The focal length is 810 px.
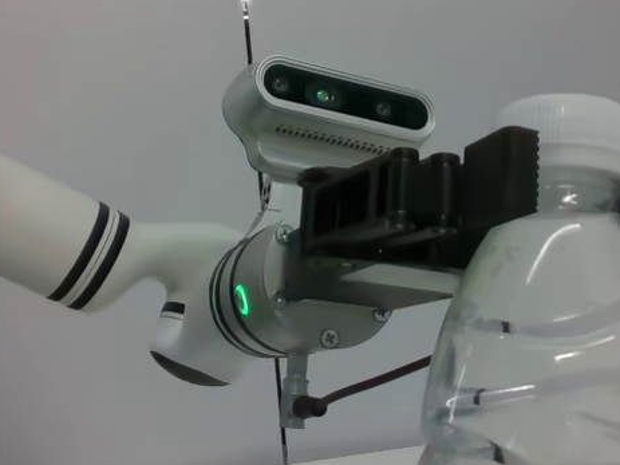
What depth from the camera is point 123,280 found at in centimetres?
37.2

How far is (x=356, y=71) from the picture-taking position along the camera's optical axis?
75.6cm

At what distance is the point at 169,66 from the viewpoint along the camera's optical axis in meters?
0.727

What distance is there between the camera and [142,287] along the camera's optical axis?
2.383 feet

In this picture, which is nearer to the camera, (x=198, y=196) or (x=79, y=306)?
(x=79, y=306)

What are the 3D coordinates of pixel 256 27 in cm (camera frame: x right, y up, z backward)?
(-4.9, 18.6, -73.6)

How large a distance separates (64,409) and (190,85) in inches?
12.05

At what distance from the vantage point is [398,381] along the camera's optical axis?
78.5 cm

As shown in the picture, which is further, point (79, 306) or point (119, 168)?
point (119, 168)

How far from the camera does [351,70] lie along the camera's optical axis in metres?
0.755

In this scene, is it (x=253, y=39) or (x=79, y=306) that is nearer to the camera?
(x=79, y=306)

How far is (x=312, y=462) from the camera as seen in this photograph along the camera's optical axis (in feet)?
2.533

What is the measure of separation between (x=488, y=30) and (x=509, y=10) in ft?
0.094

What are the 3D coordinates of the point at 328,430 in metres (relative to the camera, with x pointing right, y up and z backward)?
(0.018, -0.188, -0.776)

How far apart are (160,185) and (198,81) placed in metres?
0.100

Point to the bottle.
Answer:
(556, 358)

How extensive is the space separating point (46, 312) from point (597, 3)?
59.1cm

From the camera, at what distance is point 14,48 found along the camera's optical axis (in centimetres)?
70.5
